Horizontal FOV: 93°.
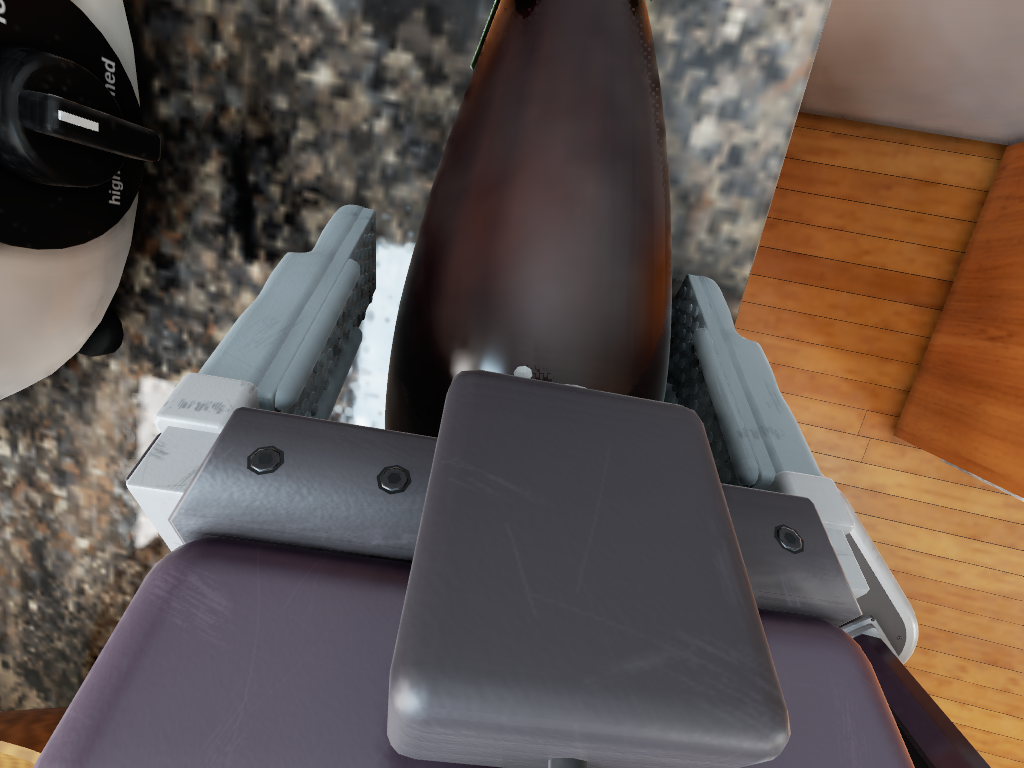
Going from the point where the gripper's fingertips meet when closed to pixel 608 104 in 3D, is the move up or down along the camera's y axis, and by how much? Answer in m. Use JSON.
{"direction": "up", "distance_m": 0.031}

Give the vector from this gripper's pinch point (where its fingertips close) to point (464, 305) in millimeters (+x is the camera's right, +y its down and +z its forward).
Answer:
(-15, 16, -47)

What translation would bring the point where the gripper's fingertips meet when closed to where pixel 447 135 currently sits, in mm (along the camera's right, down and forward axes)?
(-27, -54, 16)

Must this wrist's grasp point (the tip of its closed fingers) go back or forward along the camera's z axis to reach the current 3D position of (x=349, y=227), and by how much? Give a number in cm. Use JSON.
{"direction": "back", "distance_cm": 2.5}

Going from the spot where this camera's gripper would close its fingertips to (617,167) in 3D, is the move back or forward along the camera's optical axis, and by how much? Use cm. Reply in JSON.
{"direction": "back", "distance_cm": 4.5}

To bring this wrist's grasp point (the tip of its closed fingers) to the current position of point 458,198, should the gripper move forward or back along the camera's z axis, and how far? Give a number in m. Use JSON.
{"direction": "back", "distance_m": 0.041}

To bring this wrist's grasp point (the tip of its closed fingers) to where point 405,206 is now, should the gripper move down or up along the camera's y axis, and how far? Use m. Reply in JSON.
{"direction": "up", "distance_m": 0.032}

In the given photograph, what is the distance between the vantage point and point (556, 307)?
0.104m

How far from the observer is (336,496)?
66mm

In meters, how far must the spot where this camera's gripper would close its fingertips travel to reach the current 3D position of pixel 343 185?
0.082

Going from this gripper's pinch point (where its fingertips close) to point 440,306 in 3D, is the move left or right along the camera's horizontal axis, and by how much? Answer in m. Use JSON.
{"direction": "left", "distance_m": 0.021}

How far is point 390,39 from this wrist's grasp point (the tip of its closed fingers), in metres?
0.098

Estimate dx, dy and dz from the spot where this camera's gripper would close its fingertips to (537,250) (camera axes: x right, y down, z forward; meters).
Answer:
(0.001, 0.004, -0.050)

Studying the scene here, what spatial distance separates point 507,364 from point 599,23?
0.280 feet

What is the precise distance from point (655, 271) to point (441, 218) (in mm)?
53

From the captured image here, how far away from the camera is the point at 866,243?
0.969 m

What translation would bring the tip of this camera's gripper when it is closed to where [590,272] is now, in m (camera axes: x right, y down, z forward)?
(0.012, 0.009, -0.049)

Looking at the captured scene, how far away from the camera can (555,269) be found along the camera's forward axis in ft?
0.342

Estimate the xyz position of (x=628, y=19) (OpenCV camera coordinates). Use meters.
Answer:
(0.029, -0.090, 0.120)

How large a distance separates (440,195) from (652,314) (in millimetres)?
60
